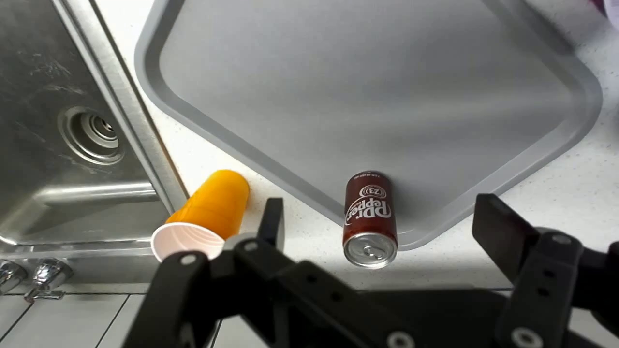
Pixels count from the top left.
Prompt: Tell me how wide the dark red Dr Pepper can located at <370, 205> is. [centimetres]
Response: 5.3 cm

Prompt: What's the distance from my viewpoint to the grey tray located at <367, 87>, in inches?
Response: 14.5 in

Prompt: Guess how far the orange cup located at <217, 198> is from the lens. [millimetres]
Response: 402 mm

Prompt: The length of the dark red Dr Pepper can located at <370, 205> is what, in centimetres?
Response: 11.4 cm

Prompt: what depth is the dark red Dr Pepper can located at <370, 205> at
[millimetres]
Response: 374 mm

